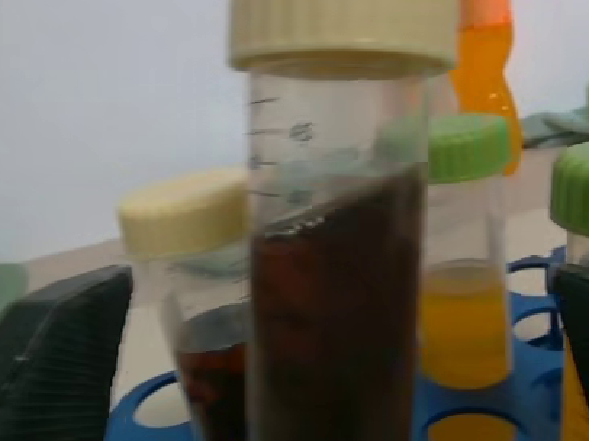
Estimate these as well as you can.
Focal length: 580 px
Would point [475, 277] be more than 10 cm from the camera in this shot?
yes
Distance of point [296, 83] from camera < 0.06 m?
no
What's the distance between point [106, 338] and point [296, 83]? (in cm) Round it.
5 cm
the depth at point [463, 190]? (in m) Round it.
0.15 m
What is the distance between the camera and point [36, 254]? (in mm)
539 mm
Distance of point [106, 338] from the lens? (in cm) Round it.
9 cm
